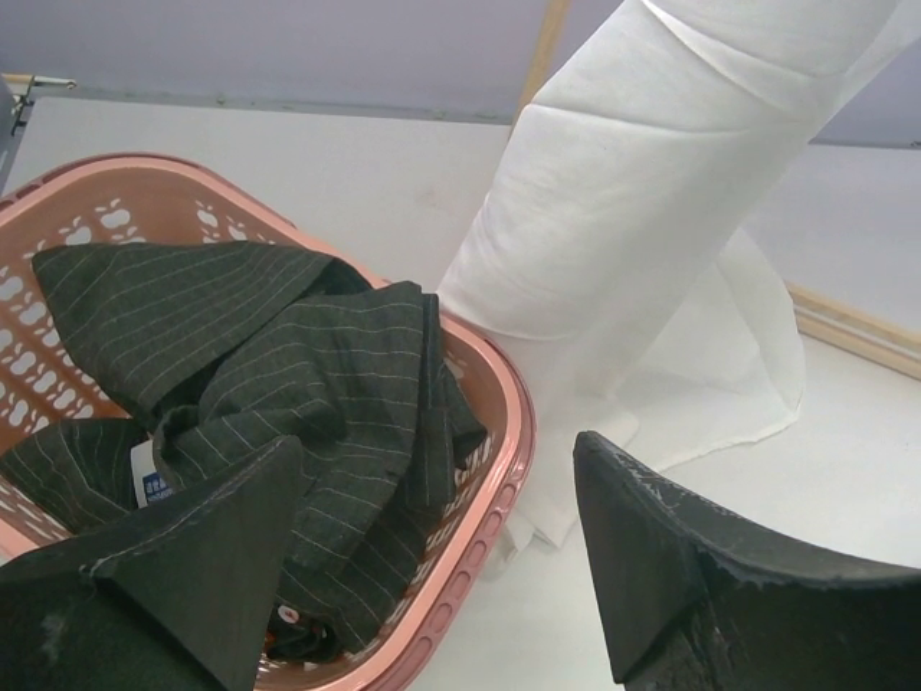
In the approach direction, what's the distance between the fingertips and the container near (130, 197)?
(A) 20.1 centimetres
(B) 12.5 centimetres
(A) 20.1 centimetres
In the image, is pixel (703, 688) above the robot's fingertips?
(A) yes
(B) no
(B) no
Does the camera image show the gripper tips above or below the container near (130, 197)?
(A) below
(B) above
(A) below
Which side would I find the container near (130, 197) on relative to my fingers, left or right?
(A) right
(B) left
(B) left
